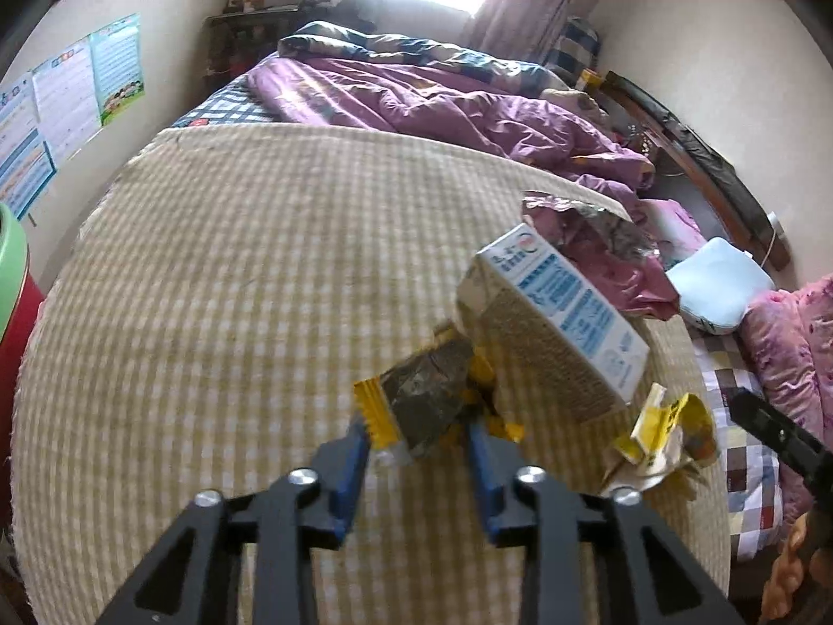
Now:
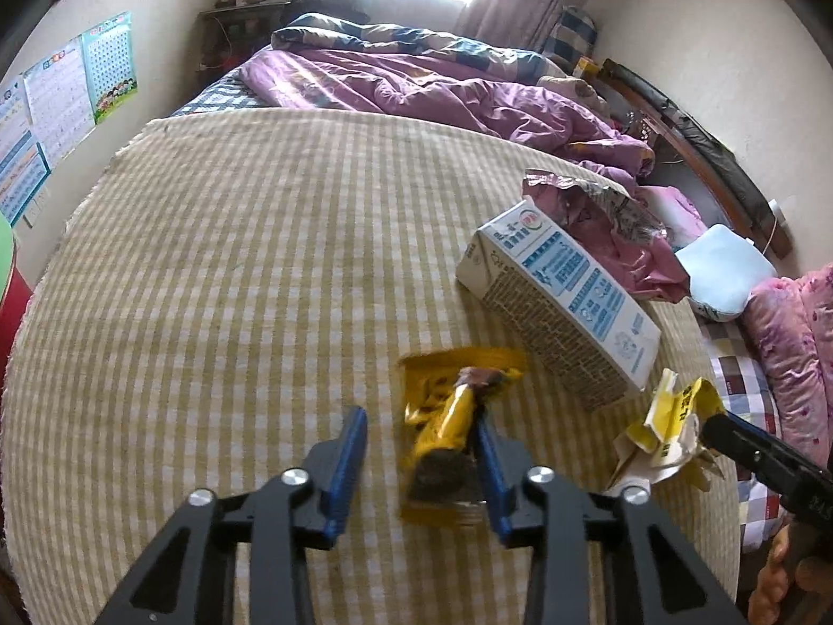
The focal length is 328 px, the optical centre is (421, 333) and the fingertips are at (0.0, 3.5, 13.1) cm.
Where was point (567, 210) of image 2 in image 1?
[564, 231]
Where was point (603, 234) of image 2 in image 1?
[598, 254]
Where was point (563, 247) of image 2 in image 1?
[557, 269]
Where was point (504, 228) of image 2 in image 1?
[502, 251]
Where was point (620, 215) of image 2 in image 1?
[614, 235]
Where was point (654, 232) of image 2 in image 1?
[647, 252]
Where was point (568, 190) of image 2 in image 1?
[565, 212]
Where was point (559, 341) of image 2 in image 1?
[552, 357]
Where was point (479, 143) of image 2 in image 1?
[481, 163]
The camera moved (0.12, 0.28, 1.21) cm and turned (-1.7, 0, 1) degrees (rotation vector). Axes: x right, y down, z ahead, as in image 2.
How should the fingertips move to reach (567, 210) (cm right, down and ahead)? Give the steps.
Same point in image 1: (564, 231)
Lens distortion: too large to triangulate
Depth ≈ 18.7 cm
Right of the camera ≈ 9.5 cm
Down from the camera ≈ -7.9 cm
From the fingertips = (right, down, depth) - fingertips = (9.5, -7.9, 18.7) - (0.0, 3.5, 13.1) = (9.5, -11.4, 5.6) cm
Between the fingers? no
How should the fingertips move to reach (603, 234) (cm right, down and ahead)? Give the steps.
Same point in image 1: (598, 254)
Lens distortion: too large to triangulate
Depth ≈ 18.8 cm
Right of the camera ≈ 12.2 cm
Down from the camera ≈ -6.6 cm
From the fingertips = (right, down, depth) - fingertips = (12.2, -6.6, 18.8) - (0.0, 3.5, 13.1) = (12.2, -10.1, 5.7) cm
Between the fingers? no
